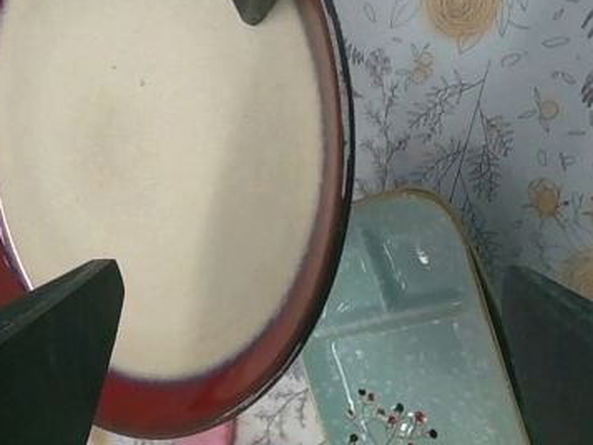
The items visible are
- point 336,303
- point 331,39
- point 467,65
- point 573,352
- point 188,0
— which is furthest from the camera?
point 336,303

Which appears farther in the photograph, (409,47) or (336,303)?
(336,303)

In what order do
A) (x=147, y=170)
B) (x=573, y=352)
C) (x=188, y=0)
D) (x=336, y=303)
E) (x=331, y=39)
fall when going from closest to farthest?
(x=573, y=352) → (x=331, y=39) → (x=188, y=0) → (x=147, y=170) → (x=336, y=303)

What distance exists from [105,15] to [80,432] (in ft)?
0.51

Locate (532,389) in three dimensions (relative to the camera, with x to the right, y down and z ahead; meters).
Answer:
(0.047, 0.033, 0.130)

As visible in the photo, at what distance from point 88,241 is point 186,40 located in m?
0.09

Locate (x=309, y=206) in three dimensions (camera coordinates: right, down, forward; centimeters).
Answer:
(0.4, -0.5, 18.5)

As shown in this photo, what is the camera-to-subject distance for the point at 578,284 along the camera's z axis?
0.34 m

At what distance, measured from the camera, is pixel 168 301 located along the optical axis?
23.1 centimetres

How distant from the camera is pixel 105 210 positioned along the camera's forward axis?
0.24 meters

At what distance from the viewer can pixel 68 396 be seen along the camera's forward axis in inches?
4.79

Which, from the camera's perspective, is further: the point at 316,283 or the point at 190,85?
the point at 190,85

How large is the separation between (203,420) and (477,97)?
0.24 meters

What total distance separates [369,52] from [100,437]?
0.48 metres

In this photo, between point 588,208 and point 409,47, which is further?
point 409,47

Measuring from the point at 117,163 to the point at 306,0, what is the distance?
104 mm

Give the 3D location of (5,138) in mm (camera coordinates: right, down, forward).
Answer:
(-120, -35, 270)

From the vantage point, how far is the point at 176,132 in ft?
0.72

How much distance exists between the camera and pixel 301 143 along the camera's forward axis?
18.5 cm

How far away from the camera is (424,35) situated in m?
0.37

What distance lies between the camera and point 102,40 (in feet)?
0.77

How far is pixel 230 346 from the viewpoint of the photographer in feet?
0.69

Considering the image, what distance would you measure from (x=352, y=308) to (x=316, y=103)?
0.24 m
